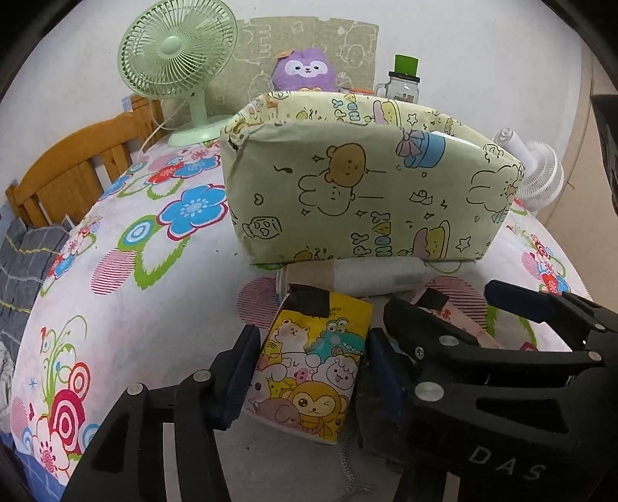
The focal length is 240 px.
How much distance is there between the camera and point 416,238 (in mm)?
146

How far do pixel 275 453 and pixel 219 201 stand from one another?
0.220 metres

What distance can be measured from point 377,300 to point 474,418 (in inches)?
4.32

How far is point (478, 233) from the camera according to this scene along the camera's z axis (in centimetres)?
14.4

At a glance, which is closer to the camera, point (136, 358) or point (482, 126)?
point (136, 358)

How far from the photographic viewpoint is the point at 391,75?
0.361m

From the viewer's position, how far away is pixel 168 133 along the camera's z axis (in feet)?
1.531

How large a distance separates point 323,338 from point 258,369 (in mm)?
33

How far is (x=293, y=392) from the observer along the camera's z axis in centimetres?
9.0

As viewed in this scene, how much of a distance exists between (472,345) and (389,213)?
8.8 cm

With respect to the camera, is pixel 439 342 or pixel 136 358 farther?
pixel 136 358

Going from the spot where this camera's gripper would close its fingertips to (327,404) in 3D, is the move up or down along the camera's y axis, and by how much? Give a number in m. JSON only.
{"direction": "down", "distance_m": 0.021}

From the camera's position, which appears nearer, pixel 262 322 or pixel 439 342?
pixel 439 342

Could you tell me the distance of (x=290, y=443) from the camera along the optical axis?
0.092m

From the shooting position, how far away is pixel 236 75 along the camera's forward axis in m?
0.409

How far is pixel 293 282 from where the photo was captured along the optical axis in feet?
0.459

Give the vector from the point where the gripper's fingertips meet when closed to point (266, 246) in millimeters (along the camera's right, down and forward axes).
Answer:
(-28, -49, 15)

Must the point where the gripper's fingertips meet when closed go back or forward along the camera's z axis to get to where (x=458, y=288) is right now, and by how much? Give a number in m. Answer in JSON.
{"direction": "forward", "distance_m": 0.024}

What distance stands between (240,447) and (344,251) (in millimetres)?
131

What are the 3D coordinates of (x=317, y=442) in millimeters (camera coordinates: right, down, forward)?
(3, 83, 93)

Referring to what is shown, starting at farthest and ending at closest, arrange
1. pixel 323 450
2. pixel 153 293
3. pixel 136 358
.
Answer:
1. pixel 153 293
2. pixel 136 358
3. pixel 323 450

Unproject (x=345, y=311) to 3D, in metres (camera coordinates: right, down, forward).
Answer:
(0.016, 0.020, 0.112)

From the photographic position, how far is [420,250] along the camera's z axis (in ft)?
0.509

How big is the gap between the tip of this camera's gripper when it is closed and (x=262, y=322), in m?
0.030

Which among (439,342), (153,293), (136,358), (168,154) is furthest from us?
(168,154)

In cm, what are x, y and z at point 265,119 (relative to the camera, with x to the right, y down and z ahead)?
(-4.0, -12.9, 17.2)

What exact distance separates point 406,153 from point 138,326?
19.3 cm
